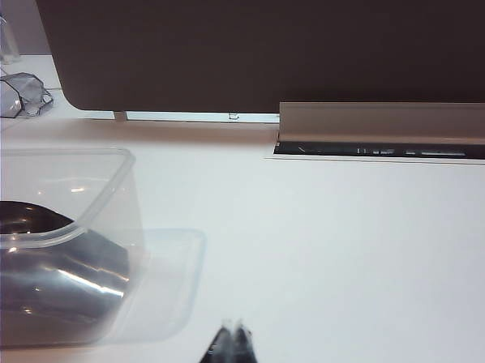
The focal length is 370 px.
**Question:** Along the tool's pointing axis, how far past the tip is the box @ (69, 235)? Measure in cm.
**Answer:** 11.4 cm.

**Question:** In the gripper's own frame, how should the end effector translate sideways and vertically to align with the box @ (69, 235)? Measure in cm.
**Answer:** Left 11.2 cm, down 5.8 cm.

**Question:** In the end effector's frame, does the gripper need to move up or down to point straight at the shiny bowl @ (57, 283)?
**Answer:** Down.

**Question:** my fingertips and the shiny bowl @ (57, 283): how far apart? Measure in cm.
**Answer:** 21.4 cm.

